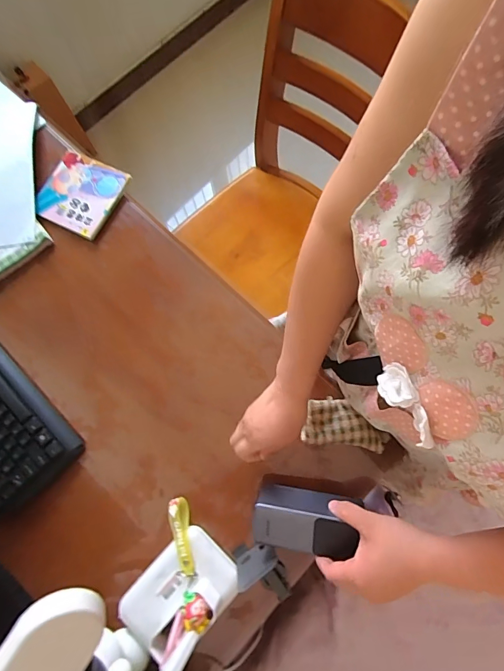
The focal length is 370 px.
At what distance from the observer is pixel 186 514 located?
51.2 cm

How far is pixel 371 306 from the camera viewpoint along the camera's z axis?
0.946 feet

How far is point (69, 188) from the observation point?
0.667 metres

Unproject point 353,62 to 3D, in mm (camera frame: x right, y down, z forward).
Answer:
(199, -531, 718)

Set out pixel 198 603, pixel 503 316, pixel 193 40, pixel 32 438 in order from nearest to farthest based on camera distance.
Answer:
pixel 503 316, pixel 198 603, pixel 32 438, pixel 193 40

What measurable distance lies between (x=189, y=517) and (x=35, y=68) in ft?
5.304

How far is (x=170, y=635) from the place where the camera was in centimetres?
42.6

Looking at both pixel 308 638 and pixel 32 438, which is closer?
pixel 32 438

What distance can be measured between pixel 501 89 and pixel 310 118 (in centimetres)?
80.6

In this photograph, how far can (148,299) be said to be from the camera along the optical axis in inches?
24.40

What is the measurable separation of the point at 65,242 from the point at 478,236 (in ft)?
2.142

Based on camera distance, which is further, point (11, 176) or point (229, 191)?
point (229, 191)

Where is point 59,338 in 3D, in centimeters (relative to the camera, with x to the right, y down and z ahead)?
(-31.0, 0.4, 61.0)

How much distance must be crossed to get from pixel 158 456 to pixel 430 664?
2.346ft

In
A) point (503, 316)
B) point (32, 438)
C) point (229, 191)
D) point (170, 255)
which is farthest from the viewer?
point (229, 191)

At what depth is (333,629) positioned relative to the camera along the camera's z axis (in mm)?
713

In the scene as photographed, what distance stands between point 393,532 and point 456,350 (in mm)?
238

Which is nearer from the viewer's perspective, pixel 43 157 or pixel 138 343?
pixel 138 343

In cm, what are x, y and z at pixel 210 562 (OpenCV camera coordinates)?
(-5.3, 29.8, 48.5)

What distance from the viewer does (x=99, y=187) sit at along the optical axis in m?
0.665

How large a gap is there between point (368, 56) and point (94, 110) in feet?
4.846

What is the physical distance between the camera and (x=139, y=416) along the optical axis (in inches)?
22.12

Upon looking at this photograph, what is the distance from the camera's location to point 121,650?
0.458 m
